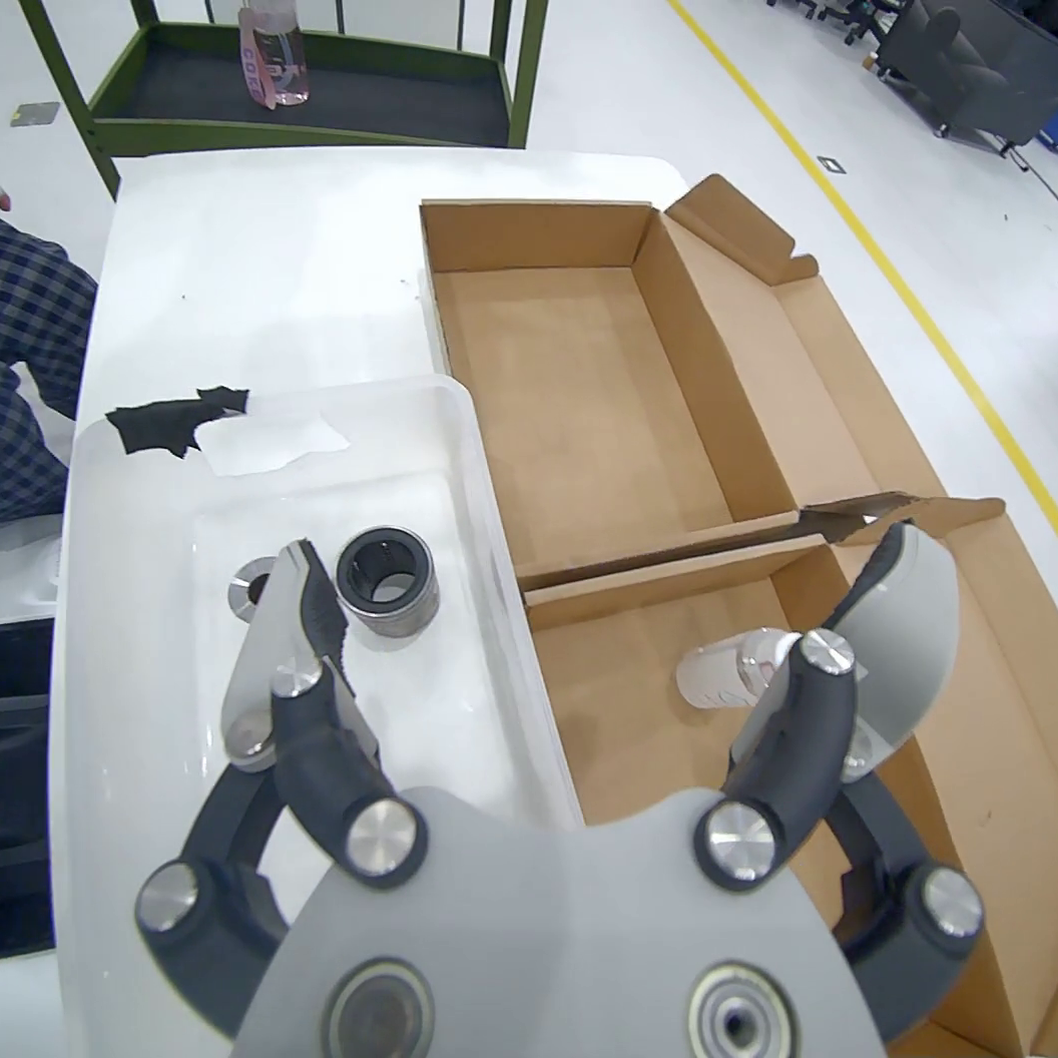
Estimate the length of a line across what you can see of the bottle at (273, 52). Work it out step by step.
True size ≈ 10.0 cm
Endpoints: (241, 57), (303, 48)
Apparent size = √((303 − 241)² + (57 − 48)²) = 63 px
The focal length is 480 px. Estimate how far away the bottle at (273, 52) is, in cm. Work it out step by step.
Distance from the camera = focal length × true size ÷ apparent size = 480 × 10.0 ÷ 63 = 76.2 cm
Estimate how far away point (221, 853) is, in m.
0.069
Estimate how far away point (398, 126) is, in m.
0.798
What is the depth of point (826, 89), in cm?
228.9
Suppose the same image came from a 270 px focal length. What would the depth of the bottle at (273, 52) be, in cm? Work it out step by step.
Distance from the camera = focal length × true size ÷ apparent size = 270 × 10.0 ÷ 63 = 42.9 cm
